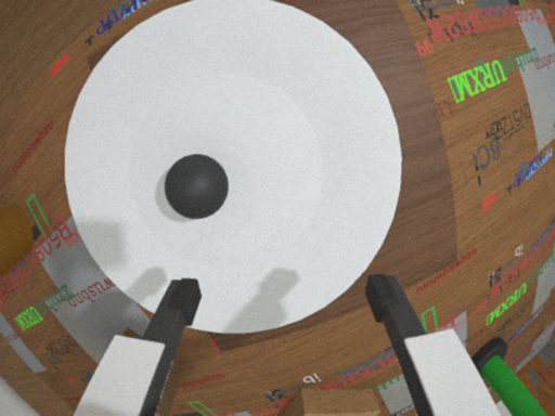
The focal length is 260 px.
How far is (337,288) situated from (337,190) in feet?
0.25

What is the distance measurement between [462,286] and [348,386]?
185 mm

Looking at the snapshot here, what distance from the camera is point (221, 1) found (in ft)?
0.43

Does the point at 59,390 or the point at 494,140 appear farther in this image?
the point at 59,390

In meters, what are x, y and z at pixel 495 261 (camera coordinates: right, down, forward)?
(0.266, 0.065, 0.230)

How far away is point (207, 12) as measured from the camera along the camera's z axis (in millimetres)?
136

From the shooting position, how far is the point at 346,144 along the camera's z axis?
17.6 cm

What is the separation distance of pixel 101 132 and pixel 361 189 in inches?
7.95

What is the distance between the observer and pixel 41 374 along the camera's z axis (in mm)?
256

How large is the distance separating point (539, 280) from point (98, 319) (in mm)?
630

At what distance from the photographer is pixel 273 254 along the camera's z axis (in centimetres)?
20.2

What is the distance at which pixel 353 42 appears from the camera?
0.16 metres

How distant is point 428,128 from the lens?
185mm

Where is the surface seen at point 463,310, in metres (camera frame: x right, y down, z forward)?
(0.231, 0.128, 0.245)

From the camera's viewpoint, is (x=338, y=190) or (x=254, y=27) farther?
(x=338, y=190)

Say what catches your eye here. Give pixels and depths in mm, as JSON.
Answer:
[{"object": "plate", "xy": [271, 145], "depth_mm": 179}, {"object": "ball", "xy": [196, 186], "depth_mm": 142}]

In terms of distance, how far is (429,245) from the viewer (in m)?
0.21

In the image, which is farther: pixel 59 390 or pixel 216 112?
pixel 59 390
